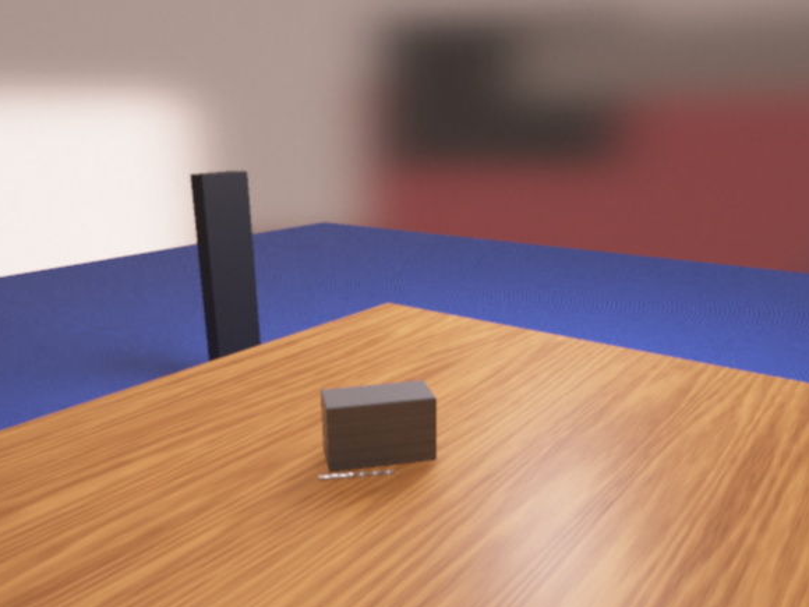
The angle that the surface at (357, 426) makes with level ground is 90°.
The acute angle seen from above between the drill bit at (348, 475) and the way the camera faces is 81°.
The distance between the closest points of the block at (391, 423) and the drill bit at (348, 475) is 1.1 cm.
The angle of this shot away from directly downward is 75°.
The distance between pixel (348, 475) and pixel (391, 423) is 6.9 cm.
